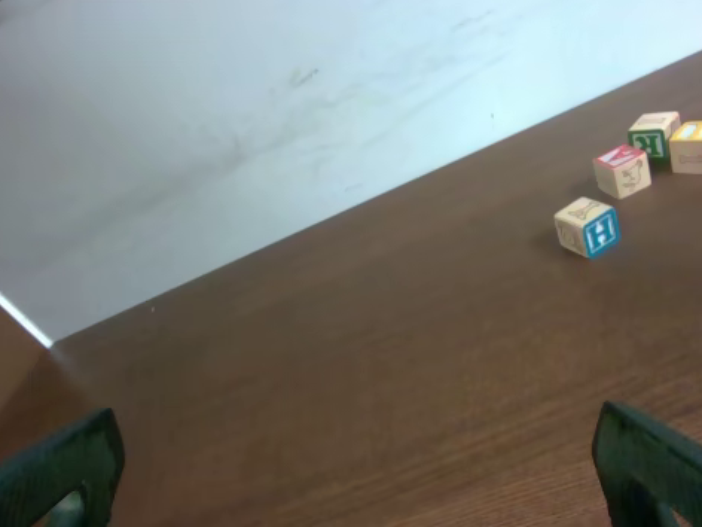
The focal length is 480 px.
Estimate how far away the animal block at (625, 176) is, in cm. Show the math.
Actual span ~ 3.8 cm
Edges: (612, 151), (633, 192)
Span in the image = sqrt((633 - 612)**2 + (192 - 151)**2) = 46 px
Distance = focal length * actual span / span in the image = 480 * 3.8 / 46 = 39.7 cm
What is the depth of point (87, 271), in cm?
65.5
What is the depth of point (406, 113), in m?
0.575
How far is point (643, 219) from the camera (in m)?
0.367
